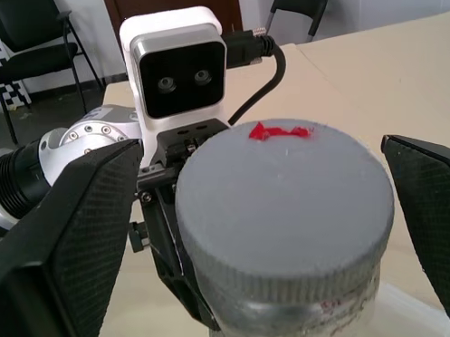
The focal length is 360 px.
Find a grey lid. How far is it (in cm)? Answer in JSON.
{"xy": [284, 217], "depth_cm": 7.0}
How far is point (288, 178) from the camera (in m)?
0.077
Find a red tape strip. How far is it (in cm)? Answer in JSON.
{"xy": [261, 133], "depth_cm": 8.9}
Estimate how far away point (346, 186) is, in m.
0.076
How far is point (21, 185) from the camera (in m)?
0.249
